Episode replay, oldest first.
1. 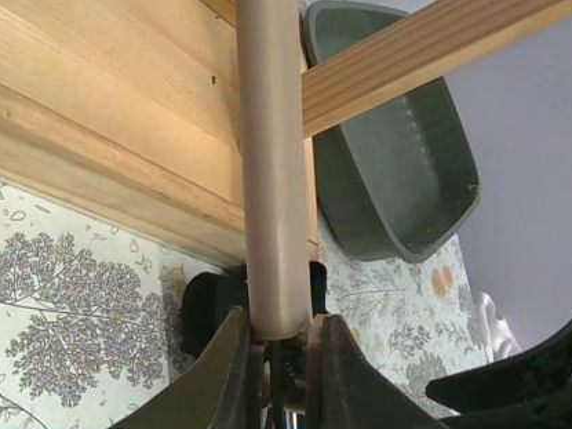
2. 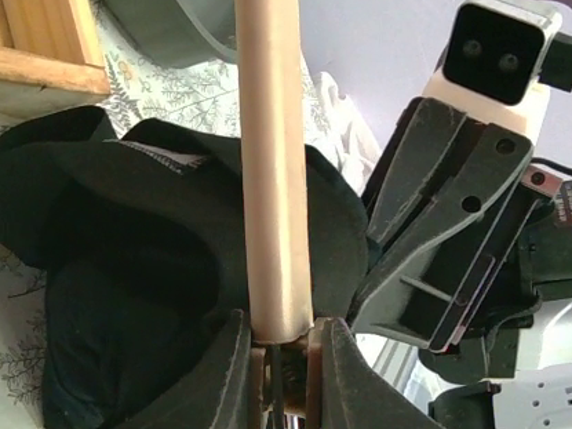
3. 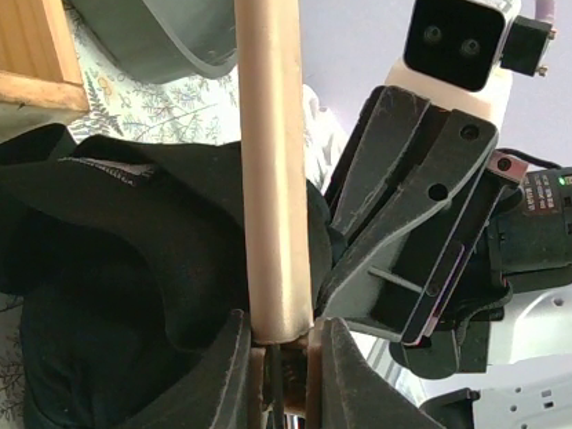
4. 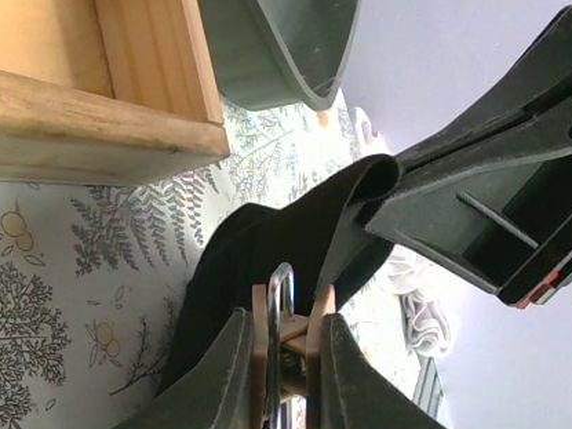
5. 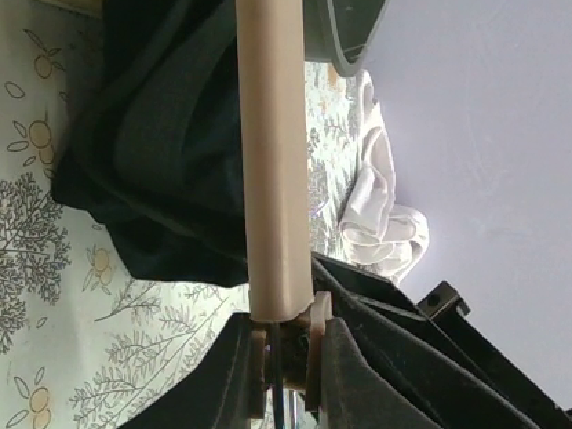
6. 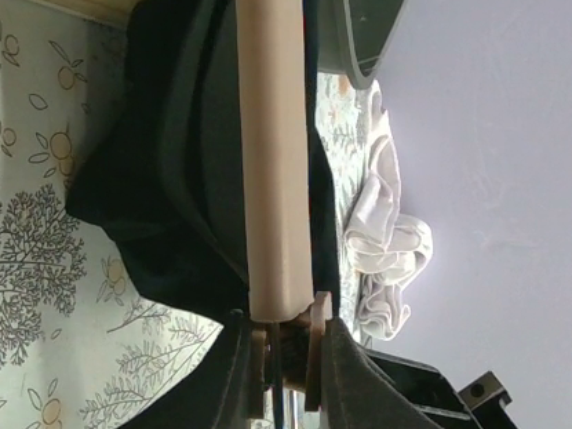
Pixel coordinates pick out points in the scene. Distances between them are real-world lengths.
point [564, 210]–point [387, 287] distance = 9.7 inches
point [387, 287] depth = 28.9 inches
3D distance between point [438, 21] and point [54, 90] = 24.9 inches
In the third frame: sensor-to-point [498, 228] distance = 12.7 inches
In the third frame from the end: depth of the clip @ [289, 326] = 5.5 inches
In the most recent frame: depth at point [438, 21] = 29.3 inches
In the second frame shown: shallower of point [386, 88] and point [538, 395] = Point [538, 395]
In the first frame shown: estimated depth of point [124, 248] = 13.8 inches
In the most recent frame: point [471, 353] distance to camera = 32.5 inches
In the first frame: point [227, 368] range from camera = 4.0 inches
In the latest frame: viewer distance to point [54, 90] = 8.2 inches
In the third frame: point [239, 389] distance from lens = 3.8 inches
